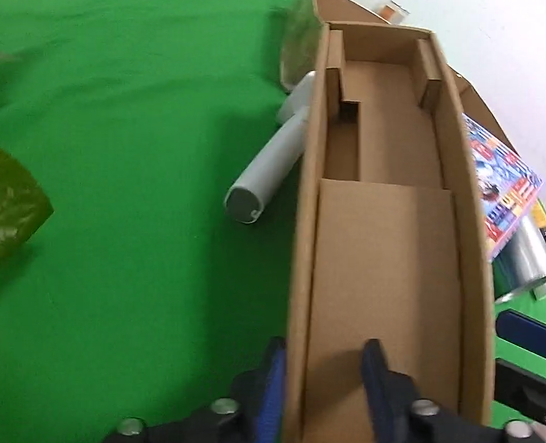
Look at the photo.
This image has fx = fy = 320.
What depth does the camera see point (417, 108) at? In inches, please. 7.7 inches
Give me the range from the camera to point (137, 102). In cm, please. 24.5 centimeters
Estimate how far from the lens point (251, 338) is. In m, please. 0.177 meters
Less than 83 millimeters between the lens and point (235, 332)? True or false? false
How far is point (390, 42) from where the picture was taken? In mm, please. 204 millimeters
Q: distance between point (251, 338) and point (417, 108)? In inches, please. 7.4 inches
